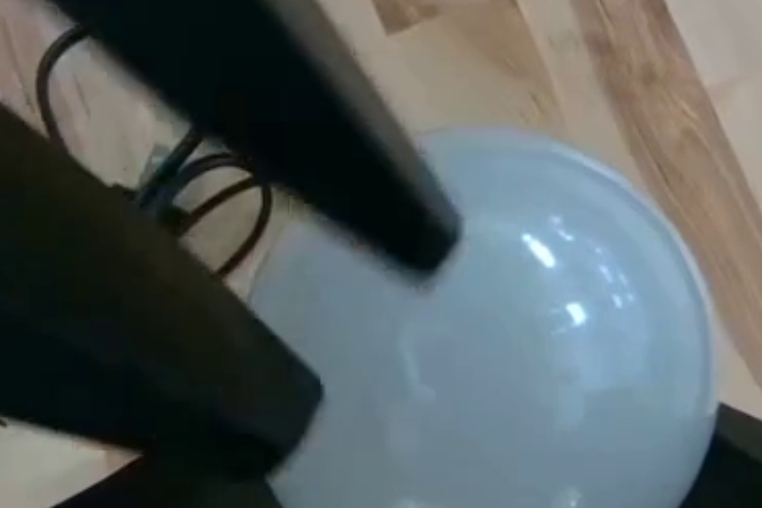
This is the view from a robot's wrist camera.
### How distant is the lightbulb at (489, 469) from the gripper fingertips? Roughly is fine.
0.04 meters.

